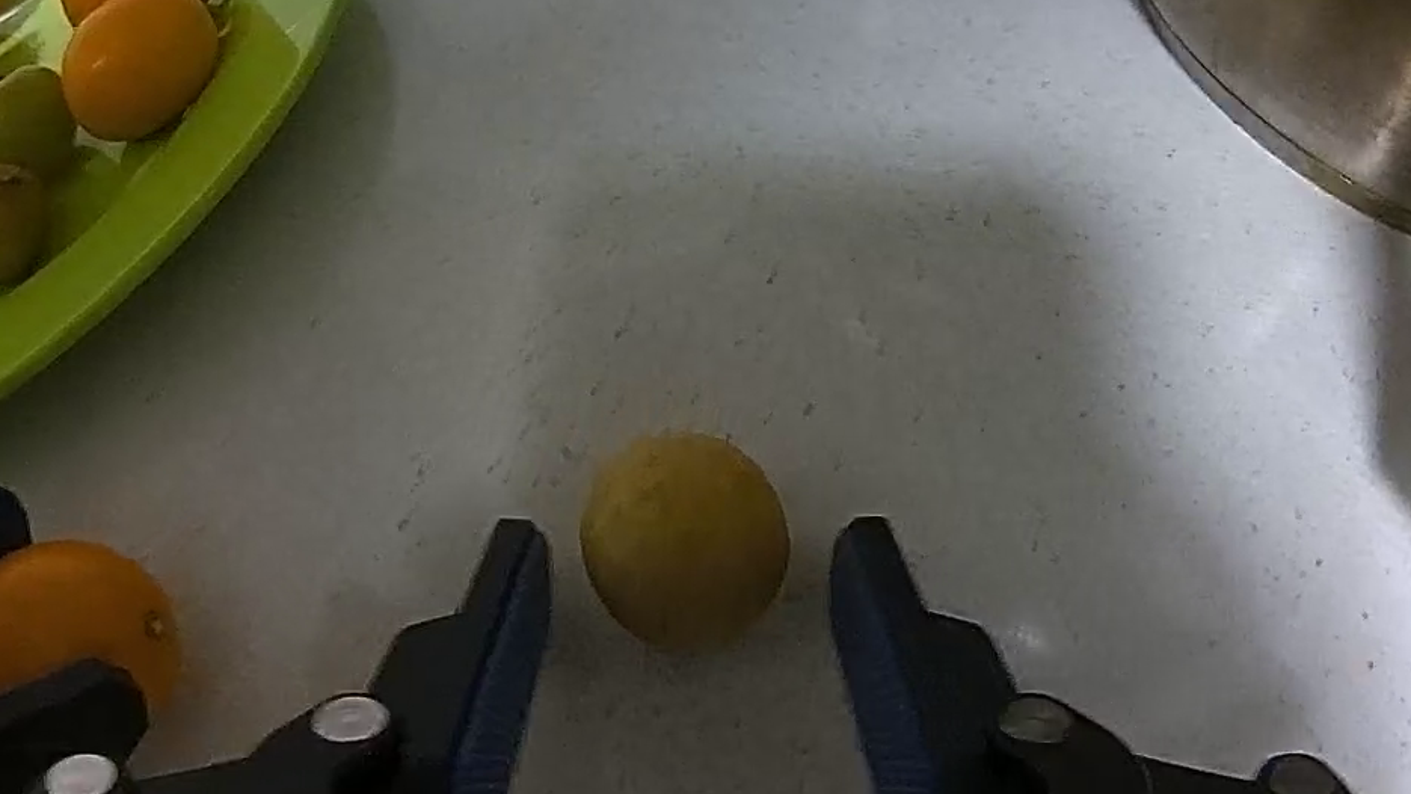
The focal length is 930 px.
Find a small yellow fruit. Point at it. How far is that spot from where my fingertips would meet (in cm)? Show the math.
Where the fingertips would meet: at (699, 545), depth ≈ 12.9 cm
Small yellow fruit: at (685, 532), depth ≈ 11.0 cm
Forward = object depth − fingertip depth = 11.0 − 12.9 = -1.9 cm
Right of the fingertips ≈ -0.2 cm
Down from the fingertips ≈ -0.7 cm
Distance = √(forward² + right² + down²) = √((-1.9)² + (-0.2)² + (-0.7)²) = 2.0 cm
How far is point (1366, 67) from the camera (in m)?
0.14
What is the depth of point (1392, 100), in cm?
14.4
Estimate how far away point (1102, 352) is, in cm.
14.8
